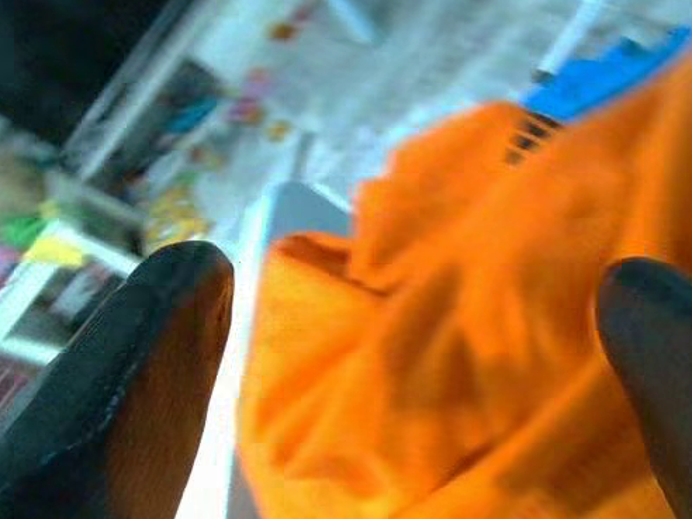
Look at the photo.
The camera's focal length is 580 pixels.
- camera proximity the spot at (568, 518) vs the spot at (433, 135): the spot at (568, 518)
- camera depth of the spot at (408, 272): 16.7 centimeters
- deeper of the spot at (529, 169) and the spot at (190, 400): the spot at (529, 169)
- the spot at (360, 421) z-depth: 14.8 centimeters
- 3D distance between the spot at (408, 272) and the spot at (433, 135): 5.4 centimeters
- d(the spot at (398, 408), the spot at (529, 169)): 8.0 centimeters
- real distance the spot at (568, 518) to the spot at (190, 400): 8.7 centimeters
